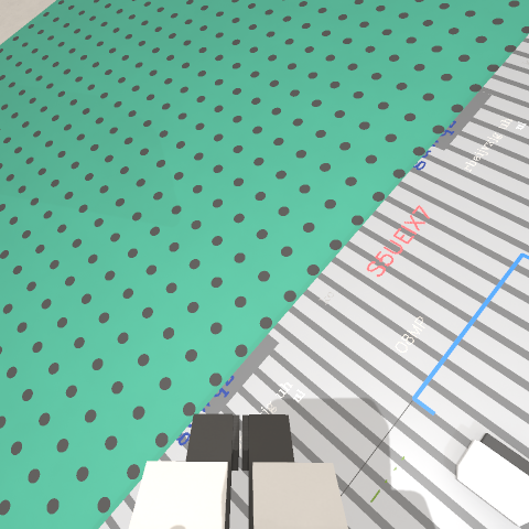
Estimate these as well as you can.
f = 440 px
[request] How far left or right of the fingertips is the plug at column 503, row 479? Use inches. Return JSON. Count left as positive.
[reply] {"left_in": -5.4}
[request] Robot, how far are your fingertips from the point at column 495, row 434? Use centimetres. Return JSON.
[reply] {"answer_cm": 17.3}
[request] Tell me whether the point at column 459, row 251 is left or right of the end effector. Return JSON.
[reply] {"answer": "right"}
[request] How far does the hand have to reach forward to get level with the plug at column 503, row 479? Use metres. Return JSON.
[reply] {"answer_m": 0.047}
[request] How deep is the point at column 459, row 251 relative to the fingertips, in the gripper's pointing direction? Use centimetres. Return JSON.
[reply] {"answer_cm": 15.6}
